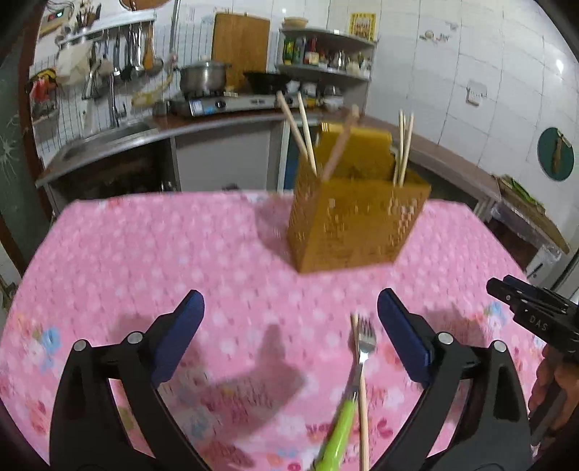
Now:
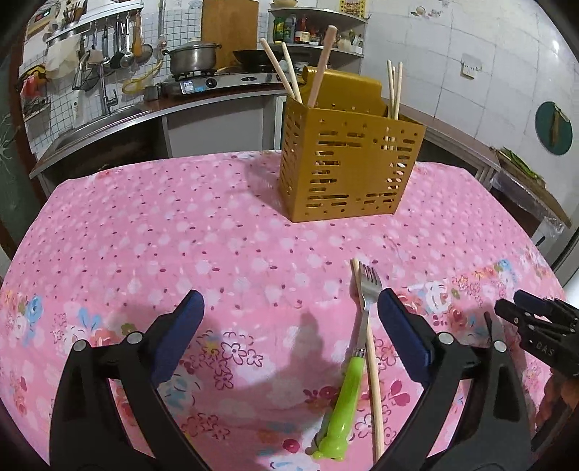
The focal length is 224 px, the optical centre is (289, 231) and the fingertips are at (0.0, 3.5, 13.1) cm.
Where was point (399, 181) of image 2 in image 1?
[401, 236]
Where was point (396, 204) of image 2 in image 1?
[397, 253]
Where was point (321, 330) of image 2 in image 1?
[322, 378]
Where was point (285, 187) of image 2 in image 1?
[294, 237]
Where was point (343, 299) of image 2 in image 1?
[342, 351]
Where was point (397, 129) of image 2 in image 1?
[404, 193]
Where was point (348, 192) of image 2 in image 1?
[353, 247]
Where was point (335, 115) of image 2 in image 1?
[345, 184]
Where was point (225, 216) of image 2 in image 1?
[237, 267]
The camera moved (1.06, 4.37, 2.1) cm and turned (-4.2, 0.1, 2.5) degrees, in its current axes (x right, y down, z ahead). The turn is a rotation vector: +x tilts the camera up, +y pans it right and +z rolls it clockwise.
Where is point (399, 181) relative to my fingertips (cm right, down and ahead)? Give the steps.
Same point in image 1: (401, 236)
Lens distortion: too large to triangulate
Depth by eye ~ 25.3 cm
Right of the camera ~ 13.8 cm
Down from the camera ~ -6.3 cm
From the fingertips = (right, down, depth) - fingertips = (13.8, -6.3, 25.3) - (0.0, 3.5, 13.1) = (13.8, -9.8, 12.2) cm
Between the fingers? no
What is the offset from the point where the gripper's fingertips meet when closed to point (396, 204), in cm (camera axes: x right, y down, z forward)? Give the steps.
Same point in image 1: (397, 253)
Lens distortion: too large to triangulate
Depth by eye ~ 27.8 cm
Right of the camera ~ 14.5 cm
Down from the camera ~ -3.7 cm
From the fingertips = (right, down, depth) - fingertips = (14.5, -3.7, 27.8) - (0.0, 3.5, 13.1) = (14.5, -7.2, 14.7) cm
Between the fingers? no
